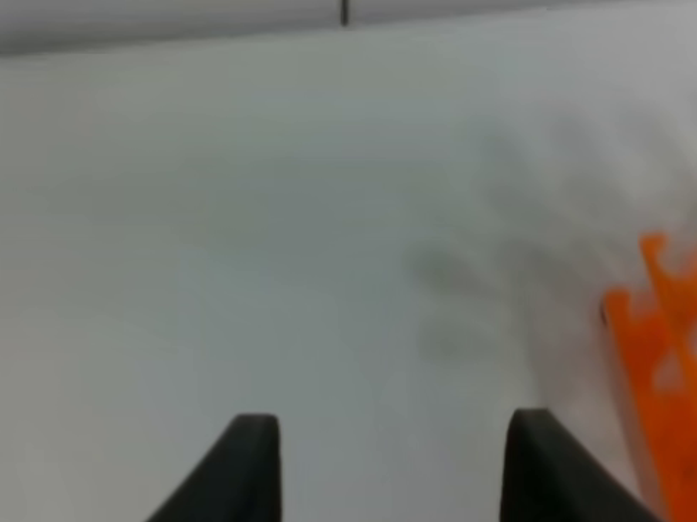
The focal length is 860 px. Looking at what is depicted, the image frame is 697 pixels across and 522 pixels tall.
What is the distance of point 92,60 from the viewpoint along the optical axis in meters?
0.464

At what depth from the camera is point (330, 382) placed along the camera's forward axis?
1.188ft

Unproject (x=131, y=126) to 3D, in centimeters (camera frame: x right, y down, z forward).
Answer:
(-10.9, -6.7, 43.7)

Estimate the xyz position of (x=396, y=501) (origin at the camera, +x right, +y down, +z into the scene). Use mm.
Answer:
(19, 94, 337)

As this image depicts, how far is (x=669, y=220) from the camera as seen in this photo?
43.1 centimetres

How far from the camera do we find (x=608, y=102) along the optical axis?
0.472m

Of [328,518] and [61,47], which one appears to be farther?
[61,47]

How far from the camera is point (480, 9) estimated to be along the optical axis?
540 millimetres

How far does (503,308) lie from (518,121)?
12.2 centimetres

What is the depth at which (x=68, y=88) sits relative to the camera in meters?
0.451

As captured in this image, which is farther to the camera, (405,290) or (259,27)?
(259,27)

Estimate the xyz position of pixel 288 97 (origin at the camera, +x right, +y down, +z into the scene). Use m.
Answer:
(-0.031, -0.086, 0.455)

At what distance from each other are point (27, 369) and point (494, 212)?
0.729 ft

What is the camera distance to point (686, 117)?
1.541 ft

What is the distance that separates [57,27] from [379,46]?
0.189 meters

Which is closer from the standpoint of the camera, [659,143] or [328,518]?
[328,518]

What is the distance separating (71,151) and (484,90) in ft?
0.711

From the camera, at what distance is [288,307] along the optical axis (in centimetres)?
38.1

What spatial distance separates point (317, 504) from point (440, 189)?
0.549 ft

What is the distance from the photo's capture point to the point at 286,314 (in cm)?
37.9

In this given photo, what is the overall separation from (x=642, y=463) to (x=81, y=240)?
262mm
